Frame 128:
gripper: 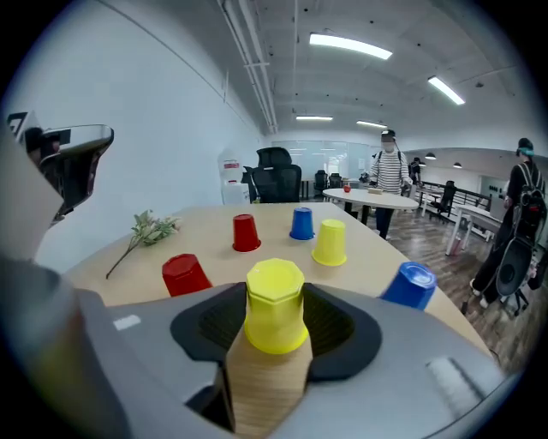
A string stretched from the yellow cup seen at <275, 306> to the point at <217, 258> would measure 22 centimetres.
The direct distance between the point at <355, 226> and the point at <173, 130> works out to 135 centimetres.
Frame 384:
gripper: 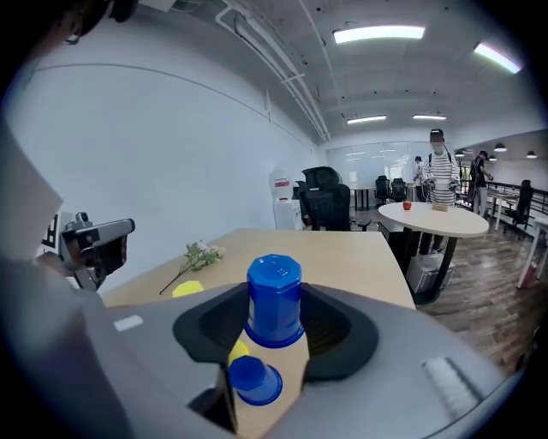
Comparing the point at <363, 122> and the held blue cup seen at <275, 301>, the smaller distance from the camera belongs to the held blue cup seen at <275, 301>.
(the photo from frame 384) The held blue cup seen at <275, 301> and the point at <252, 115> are 195 centimetres apart.
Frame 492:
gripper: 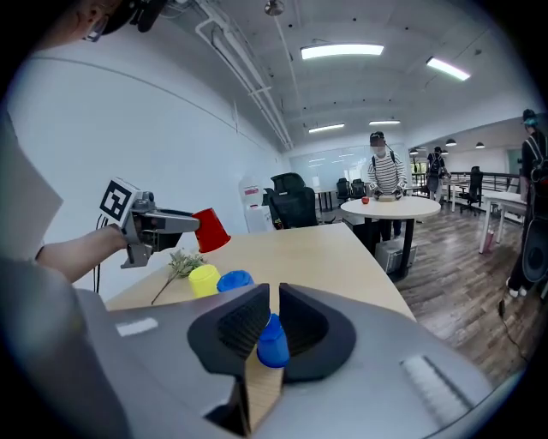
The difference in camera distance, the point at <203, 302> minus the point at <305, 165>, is -494 centimetres.
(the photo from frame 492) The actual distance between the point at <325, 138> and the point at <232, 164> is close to 455 centimetres.
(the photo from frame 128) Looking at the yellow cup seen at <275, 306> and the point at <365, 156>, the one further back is the point at <365, 156>.
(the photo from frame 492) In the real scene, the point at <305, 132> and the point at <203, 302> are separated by 589 centimetres, point to point.
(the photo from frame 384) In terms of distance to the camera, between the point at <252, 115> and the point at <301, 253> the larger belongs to the point at <252, 115>.
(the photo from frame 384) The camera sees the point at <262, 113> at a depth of 159 centimetres.
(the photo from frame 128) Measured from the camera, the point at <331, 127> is 422 centimetres away.
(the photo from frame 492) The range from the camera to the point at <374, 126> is 357 centimetres.
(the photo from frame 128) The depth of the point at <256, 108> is 334 centimetres.
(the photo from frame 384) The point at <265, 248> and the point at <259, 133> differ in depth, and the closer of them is the point at <265, 248>.
